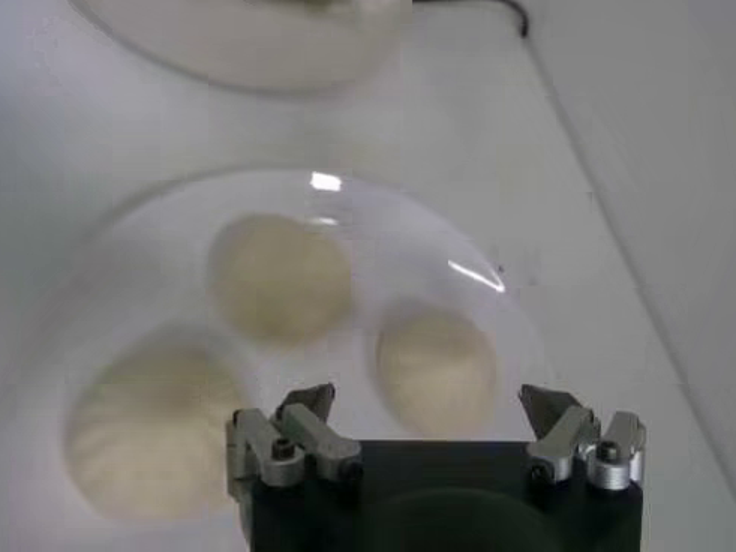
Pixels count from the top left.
Of pixel 678,95 and pixel 579,522, which sits deeper in the scene?

pixel 678,95

Using depth, how far is pixel 412,270 from pixel 661,408? Use cm.

22.8

the camera and pixel 727,36 more than 20 centimetres apart? Reply YES or NO.

YES

What's the distance from my viewpoint to pixel 690,365? Use cm.

38.9

